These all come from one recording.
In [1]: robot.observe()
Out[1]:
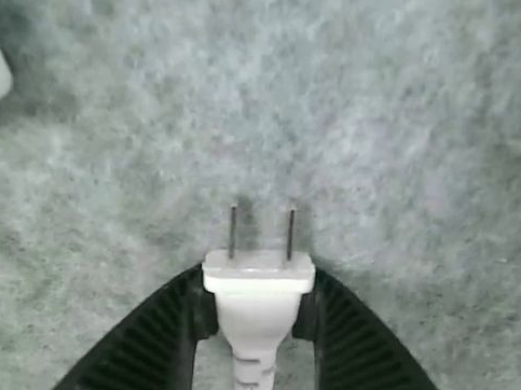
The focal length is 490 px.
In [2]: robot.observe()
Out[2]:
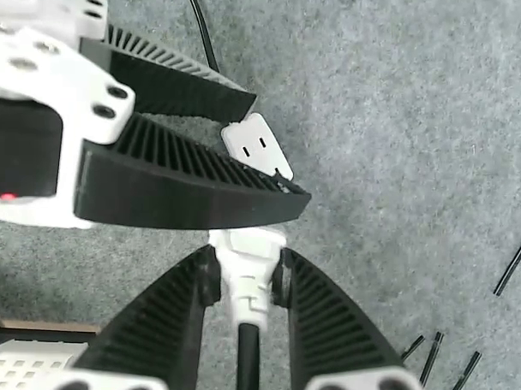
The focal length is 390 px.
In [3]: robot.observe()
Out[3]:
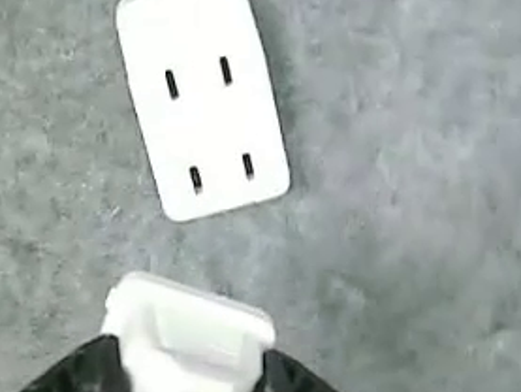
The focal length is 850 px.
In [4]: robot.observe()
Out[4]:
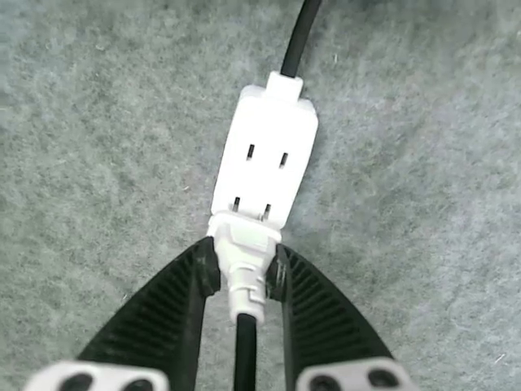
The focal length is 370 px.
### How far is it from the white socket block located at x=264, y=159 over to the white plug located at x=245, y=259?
Approximately 0.035 m.

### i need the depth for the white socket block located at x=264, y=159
Approximately 0.128 m.

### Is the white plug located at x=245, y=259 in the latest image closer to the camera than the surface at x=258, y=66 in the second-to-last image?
Yes.

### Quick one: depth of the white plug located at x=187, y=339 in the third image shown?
Approximately 0.128 m.

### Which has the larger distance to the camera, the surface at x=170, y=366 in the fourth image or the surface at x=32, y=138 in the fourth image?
The surface at x=32, y=138 in the fourth image.

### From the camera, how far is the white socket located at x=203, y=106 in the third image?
Approximately 0.188 m.

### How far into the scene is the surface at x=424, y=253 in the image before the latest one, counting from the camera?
Approximately 0.225 m.

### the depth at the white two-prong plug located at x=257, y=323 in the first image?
Approximately 0.112 m.

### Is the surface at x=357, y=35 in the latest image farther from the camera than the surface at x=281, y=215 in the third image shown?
No.

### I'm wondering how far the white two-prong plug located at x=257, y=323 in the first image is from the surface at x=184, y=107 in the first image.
Approximately 0.051 m.

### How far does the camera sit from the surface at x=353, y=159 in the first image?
Approximately 0.108 m.

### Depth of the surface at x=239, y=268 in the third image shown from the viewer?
Approximately 0.220 m.

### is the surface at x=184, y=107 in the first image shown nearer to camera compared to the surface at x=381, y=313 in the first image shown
Yes.

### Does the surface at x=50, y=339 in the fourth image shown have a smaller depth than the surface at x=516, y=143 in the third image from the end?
Yes.

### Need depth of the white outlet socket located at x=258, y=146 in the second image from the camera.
Approximately 0.249 m.

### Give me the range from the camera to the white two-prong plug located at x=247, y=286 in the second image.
Approximately 0.117 m.

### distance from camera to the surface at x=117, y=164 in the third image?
Approximately 0.207 m.

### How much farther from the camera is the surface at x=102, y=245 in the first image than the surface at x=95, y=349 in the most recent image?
0.038 m.

